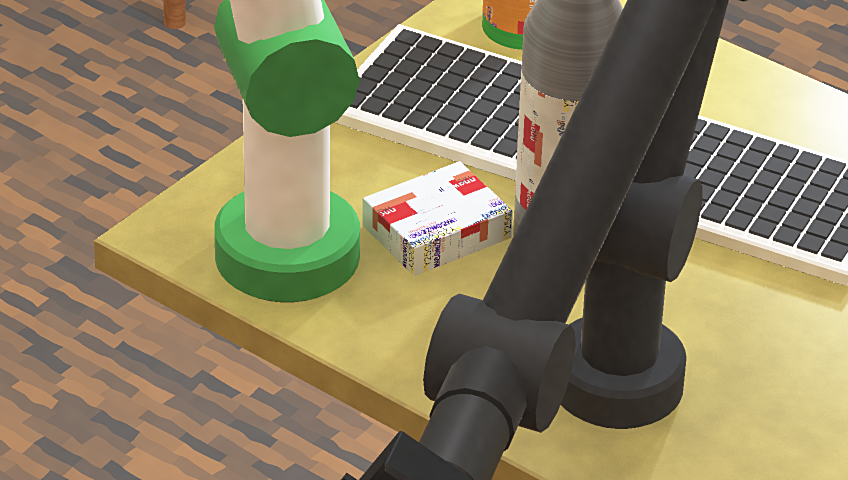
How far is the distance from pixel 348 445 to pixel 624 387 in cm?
120.0

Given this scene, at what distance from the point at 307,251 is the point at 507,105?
0.843 ft

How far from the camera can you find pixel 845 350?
217.3 cm

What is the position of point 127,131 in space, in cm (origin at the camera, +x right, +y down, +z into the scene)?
(-35.8, -13.1, 368.7)

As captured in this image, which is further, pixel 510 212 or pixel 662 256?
pixel 510 212

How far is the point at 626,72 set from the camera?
197.3 cm

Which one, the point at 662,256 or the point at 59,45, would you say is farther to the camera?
the point at 59,45

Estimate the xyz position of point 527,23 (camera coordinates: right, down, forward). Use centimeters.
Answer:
(7.3, -15.2, 214.8)

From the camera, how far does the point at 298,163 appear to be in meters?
2.147

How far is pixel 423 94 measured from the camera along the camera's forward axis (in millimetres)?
2377

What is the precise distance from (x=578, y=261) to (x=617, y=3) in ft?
0.854

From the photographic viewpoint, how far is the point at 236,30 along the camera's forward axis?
2.095m

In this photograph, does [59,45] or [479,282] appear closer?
[479,282]

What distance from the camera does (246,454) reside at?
127.67 inches

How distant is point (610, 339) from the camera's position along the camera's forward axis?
81.65 inches

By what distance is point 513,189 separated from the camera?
7.582 ft

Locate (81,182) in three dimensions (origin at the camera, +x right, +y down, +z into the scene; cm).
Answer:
(-40.4, -6.8, 360.6)

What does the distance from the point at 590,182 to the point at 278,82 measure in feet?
0.828

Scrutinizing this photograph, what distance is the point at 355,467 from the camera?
3.231 meters

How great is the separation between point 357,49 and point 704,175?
1.571m

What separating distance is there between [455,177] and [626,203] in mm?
292

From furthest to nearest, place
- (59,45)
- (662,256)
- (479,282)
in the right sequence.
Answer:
1. (59,45)
2. (479,282)
3. (662,256)

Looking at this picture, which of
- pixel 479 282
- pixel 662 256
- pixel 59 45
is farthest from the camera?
pixel 59 45
